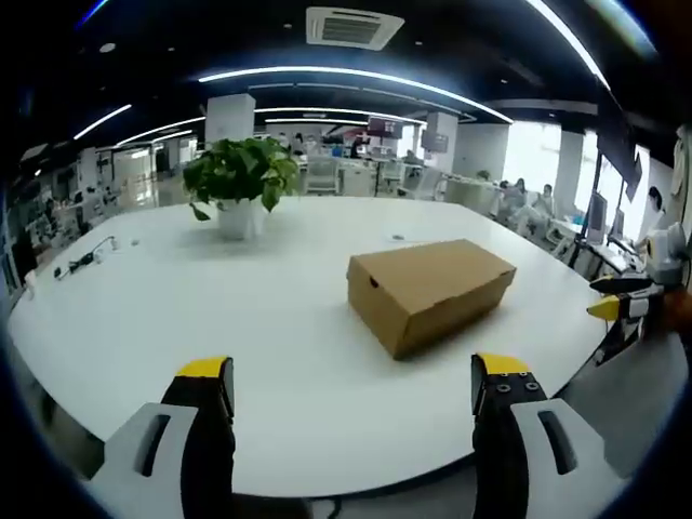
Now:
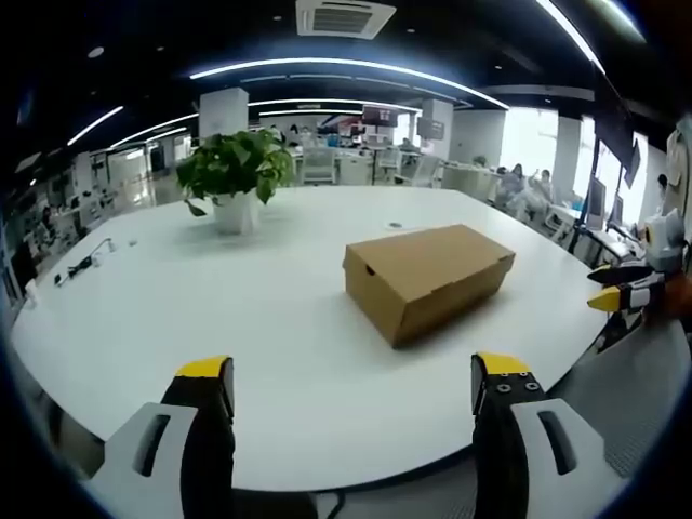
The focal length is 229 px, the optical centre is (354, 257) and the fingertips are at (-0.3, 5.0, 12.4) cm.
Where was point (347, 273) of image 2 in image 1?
[350, 283]
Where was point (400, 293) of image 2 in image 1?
[403, 305]
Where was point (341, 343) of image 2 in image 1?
[342, 352]
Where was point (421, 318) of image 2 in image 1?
[423, 330]
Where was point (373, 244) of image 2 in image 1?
[378, 256]
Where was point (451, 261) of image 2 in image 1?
[453, 274]
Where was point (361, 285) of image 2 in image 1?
[364, 297]
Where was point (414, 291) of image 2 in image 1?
[417, 304]
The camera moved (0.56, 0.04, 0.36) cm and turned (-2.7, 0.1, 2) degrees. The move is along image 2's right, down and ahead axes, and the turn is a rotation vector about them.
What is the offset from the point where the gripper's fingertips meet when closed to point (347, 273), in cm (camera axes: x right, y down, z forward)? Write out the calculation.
Match in image 1: (350, 283)
Lens distortion: small
Corrected for the turn = (350, 283) rotated by (2.7, -0.1, -2) degrees = (350, 272)
Parallax in x = 350 - 347 = 3 px, too small to triangulate
Estimated depth ~ 37.7 cm
Right of the camera = (x - centre x) * depth / focal length = (347 - 354) * 37.7 / 229 = -1.2 cm
Down from the camera = (y - centre y) * depth / focal length = (273 - 257) * 37.7 / 229 = 2.6 cm
From the fingertips = (right, down, depth) - fingertips = (-1.2, 2.6, 37.7) - (-0.3, 5.0, 12.4) = (-0.9, -2.4, 25.3) cm
If I closed now, would that point be between the fingertips? no
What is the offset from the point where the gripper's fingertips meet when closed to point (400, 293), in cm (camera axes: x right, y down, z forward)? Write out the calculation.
Match in image 1: (403, 305)
Lens distortion: small
Corrected for the turn = (403, 305) rotated by (2.7, -0.1, -2) degrees = (404, 292)
Parallax in x = 404 - 400 = 4 px, too small to triangulate
Estimated depth ~ 26.1 cm
Right of the camera ~ 5.4 cm
Down from the camera ~ 4.2 cm
From the fingertips = (right, down, depth) - fingertips = (5.4, 4.2, 26.1) - (-0.3, 5.0, 12.4) = (5.7, -0.8, 13.7) cm
If I closed now, would that point be between the fingertips? no
